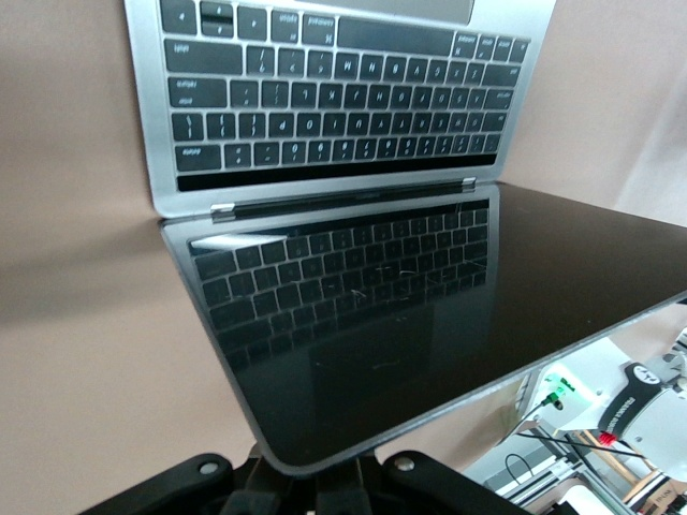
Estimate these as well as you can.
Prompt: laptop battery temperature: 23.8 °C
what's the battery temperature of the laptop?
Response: 23.8 °c

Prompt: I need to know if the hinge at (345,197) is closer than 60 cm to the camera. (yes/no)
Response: Yes.

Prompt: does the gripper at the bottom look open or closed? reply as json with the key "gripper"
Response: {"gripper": "closed"}

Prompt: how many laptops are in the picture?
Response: there is one laptop.

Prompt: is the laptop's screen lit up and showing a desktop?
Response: no, it's dark

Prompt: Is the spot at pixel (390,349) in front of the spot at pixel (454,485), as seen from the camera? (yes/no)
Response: No.

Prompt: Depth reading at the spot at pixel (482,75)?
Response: 32.4 cm.

